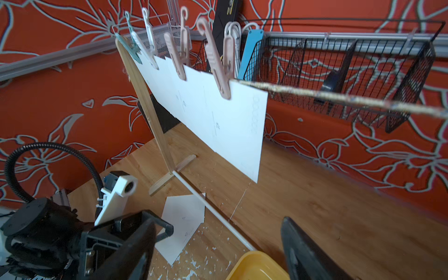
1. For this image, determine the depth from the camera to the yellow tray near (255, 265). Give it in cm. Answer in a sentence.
It's about 38.9 cm away.
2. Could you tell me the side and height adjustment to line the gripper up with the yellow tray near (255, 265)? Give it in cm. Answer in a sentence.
Move 8.9 cm to the right and 35.4 cm down to align with the yellow tray near (255, 265).
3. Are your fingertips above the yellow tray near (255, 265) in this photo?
Yes.
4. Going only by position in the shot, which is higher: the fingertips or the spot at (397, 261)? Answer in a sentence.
In the shot, the fingertips appear higher than the spot at (397, 261).
